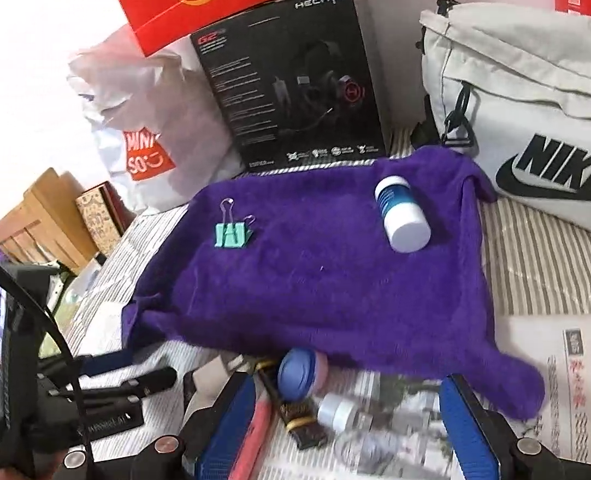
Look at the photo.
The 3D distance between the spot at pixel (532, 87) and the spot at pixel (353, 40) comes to 7.7 in.
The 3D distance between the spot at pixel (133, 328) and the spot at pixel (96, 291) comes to 8.3 in.
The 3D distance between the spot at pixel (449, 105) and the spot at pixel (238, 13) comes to 10.4 in.
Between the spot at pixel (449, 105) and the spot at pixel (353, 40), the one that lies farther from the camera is the spot at pixel (353, 40).
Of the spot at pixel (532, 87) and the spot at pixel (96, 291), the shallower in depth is the spot at pixel (532, 87).
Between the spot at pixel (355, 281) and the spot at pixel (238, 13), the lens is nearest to the spot at pixel (355, 281).
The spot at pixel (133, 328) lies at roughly 11.7 in from the camera.
